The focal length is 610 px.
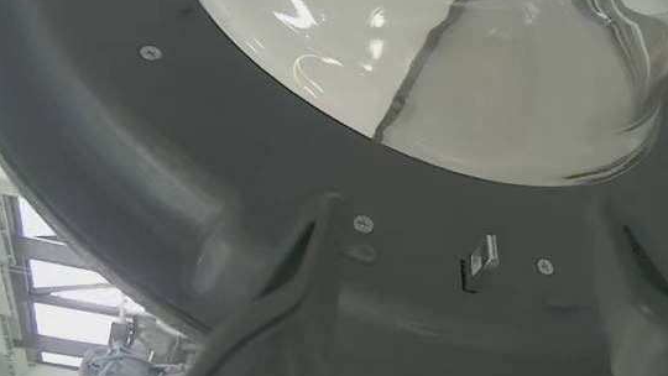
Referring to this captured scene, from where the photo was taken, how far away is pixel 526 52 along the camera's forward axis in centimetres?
25.5

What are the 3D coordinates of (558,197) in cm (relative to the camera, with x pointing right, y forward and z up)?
(9.8, 25.5, -0.4)

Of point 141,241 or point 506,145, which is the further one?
point 506,145

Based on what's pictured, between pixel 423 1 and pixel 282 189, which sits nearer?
pixel 282 189

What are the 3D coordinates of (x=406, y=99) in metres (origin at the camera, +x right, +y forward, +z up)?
(0.030, 0.255, 0.037)

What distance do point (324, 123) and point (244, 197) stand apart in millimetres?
49

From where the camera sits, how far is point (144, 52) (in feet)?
0.810

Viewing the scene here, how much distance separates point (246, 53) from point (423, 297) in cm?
12.6

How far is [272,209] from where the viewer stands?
220mm

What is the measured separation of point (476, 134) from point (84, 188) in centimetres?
14.9

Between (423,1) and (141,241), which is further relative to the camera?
(423,1)

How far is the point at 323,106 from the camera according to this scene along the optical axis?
25.7cm

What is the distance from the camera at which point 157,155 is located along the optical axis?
0.734 feet

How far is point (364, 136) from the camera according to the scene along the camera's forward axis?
25.0 centimetres

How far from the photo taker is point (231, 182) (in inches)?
8.77

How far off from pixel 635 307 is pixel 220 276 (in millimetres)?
156

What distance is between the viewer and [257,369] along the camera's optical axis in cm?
7.6

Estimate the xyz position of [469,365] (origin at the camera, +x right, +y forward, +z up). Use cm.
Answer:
(4.7, 21.0, -6.2)

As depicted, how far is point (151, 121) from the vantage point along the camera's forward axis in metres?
0.229

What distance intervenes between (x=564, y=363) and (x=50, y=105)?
8.11 inches

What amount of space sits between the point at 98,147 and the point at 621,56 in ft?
0.719
